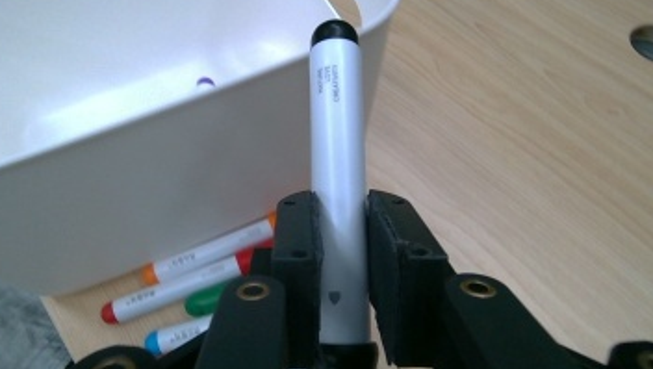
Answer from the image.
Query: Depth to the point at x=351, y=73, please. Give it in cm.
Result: 11.9
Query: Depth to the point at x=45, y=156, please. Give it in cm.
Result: 13.6
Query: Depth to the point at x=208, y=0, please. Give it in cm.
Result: 30.9
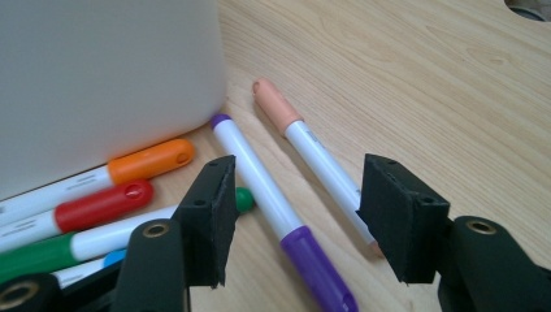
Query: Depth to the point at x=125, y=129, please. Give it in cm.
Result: 14.6
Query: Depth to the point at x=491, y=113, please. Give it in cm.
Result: 19.3
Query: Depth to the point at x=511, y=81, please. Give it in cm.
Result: 20.9
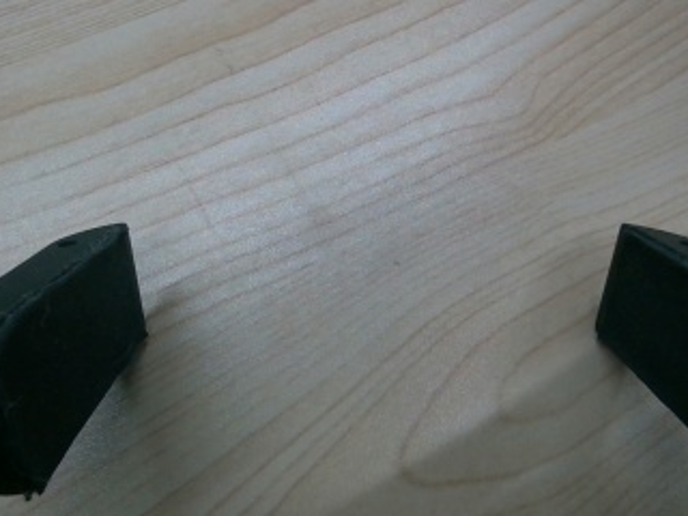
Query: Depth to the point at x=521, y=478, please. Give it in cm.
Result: 8.4
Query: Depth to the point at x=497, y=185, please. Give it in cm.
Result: 10.7
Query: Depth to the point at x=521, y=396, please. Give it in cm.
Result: 9.0
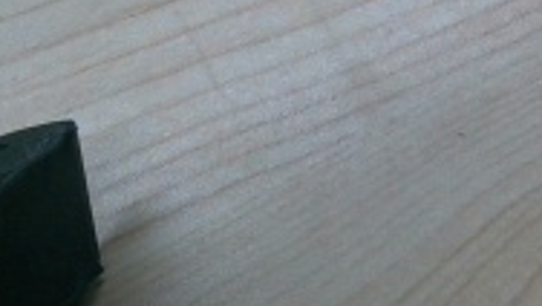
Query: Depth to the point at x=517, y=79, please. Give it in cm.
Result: 10.2
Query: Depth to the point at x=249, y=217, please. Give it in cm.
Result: 9.8
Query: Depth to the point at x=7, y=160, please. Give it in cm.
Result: 7.6
